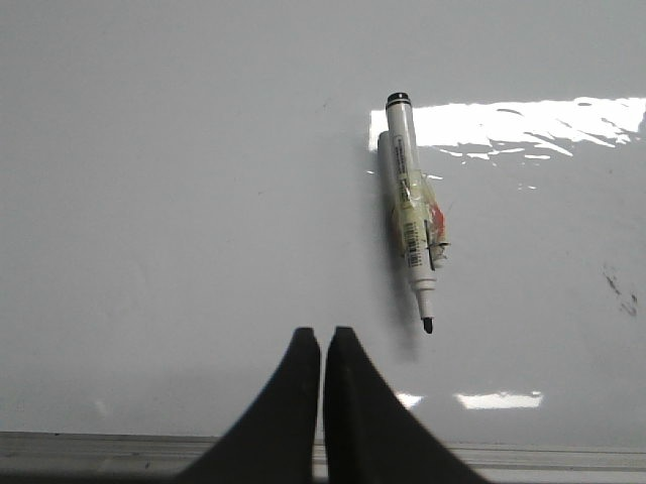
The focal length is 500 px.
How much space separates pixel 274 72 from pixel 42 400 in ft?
0.746

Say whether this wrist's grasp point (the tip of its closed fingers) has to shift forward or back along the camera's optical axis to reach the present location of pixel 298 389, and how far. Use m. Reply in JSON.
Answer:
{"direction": "back", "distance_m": 0.032}

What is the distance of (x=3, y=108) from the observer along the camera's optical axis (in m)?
0.308

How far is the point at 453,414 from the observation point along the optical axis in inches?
10.12

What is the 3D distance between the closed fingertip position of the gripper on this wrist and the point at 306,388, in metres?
0.032

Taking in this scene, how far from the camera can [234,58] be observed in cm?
32.5

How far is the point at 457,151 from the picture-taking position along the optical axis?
0.307 meters

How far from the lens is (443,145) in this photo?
308 millimetres

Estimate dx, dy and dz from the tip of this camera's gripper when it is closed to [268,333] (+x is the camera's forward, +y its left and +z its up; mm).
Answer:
(151, 29, -27)

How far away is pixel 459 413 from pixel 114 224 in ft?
0.702

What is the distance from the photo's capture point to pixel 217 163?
0.300 meters

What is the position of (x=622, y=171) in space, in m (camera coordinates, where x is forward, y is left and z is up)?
(0.304, -0.181, 0.030)

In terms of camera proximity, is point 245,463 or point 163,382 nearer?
point 245,463

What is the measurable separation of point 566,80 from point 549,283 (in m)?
0.137

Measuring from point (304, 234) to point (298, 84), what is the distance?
0.102 m

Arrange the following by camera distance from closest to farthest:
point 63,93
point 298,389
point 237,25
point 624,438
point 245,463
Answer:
1. point 245,463
2. point 298,389
3. point 624,438
4. point 63,93
5. point 237,25

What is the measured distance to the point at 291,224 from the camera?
28.8 centimetres

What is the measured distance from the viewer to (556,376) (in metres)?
0.264

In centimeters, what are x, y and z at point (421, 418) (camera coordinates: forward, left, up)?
(25.6, -5.0, -10.1)

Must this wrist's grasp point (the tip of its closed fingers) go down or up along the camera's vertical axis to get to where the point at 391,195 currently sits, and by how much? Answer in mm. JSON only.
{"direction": "up", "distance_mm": 49}

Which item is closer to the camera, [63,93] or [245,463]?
[245,463]

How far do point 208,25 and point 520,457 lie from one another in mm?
314

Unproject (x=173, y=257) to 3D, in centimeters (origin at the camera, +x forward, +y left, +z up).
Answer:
(27.9, 8.4, -2.0)

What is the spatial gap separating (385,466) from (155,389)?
220 millimetres

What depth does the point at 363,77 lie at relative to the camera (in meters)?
0.323

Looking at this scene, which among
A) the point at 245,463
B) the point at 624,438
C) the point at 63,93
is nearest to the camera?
the point at 245,463

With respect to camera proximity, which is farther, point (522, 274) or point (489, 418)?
point (522, 274)
